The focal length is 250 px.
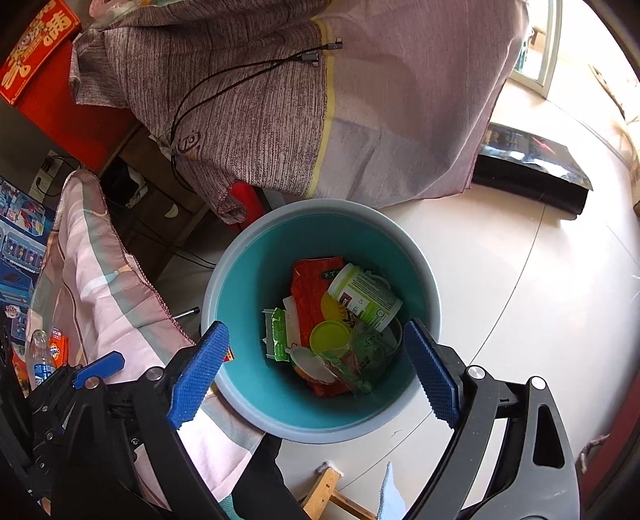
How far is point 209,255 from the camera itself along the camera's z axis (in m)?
0.80

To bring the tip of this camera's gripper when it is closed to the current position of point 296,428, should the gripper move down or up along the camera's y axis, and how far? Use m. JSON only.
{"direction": "down", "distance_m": 0.115}

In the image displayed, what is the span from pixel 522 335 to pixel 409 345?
0.63 meters

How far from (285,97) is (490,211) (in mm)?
665

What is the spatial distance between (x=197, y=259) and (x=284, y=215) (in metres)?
0.68

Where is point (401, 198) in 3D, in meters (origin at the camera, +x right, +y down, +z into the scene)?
(0.146, -0.103, 0.400)

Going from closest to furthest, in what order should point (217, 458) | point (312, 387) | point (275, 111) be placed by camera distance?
1. point (217, 458)
2. point (275, 111)
3. point (312, 387)

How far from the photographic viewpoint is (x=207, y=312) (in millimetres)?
243

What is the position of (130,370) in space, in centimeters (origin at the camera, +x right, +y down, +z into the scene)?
(-18.2, 11.0, 17.0)

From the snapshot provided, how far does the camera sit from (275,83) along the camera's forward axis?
10.52 inches

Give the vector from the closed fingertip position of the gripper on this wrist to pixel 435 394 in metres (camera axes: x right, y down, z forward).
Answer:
(0.042, 0.014, -0.057)

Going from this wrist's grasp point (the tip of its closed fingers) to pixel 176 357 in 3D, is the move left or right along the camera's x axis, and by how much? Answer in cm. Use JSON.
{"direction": "left", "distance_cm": 5.5}

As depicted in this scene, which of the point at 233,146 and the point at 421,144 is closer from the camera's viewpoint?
the point at 233,146

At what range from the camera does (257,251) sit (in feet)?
0.93

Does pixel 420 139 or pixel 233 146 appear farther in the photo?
pixel 420 139

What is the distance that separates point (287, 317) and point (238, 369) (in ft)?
0.36

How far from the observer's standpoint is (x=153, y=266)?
0.67 metres

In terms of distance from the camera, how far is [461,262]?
592 mm

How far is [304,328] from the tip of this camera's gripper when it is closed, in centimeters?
22.1

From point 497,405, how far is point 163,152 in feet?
1.88

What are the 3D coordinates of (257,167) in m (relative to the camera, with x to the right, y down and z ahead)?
(-0.070, -0.106, 0.271)

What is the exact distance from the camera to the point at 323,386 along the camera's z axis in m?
0.29

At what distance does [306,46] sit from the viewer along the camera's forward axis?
10.89 inches

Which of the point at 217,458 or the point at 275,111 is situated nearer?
the point at 217,458

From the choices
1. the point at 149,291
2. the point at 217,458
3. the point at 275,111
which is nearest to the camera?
the point at 217,458

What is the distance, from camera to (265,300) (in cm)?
33.7

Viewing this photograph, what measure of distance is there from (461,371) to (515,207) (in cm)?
79.2
